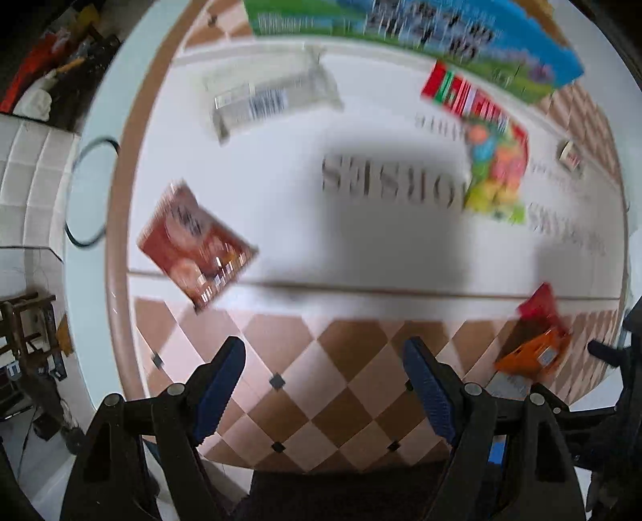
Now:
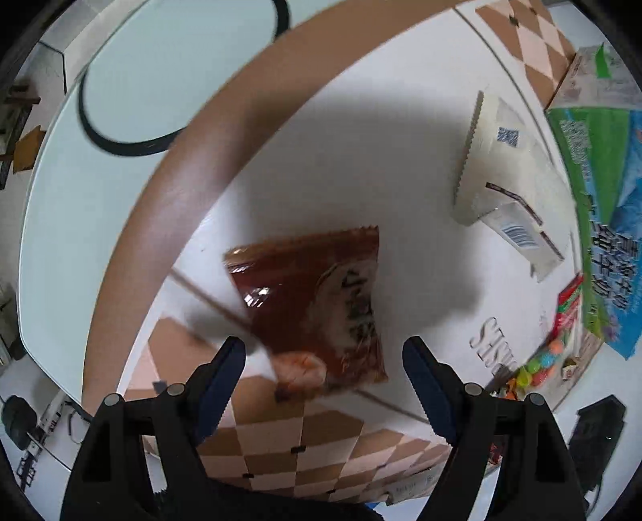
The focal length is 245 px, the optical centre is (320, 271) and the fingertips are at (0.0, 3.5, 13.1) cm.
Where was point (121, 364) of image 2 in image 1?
[131, 347]
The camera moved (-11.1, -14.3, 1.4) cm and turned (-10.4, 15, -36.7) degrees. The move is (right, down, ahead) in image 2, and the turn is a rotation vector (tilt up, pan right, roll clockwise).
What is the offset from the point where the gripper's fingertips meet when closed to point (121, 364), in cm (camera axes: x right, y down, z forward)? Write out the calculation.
Same point in image 1: (131, 347)
Lens distortion: too large to triangulate
Depth ≈ 12.6 cm
Right of the camera ≈ -14.7 cm
Down from the camera ≈ 6.9 cm
From the fingertips = (right, down, depth) - fingertips = (-14.7, 6.9, 12.6) - (0.0, 3.5, 13.1) = (-14.7, 3.4, -0.5) cm
Between the fingers? no
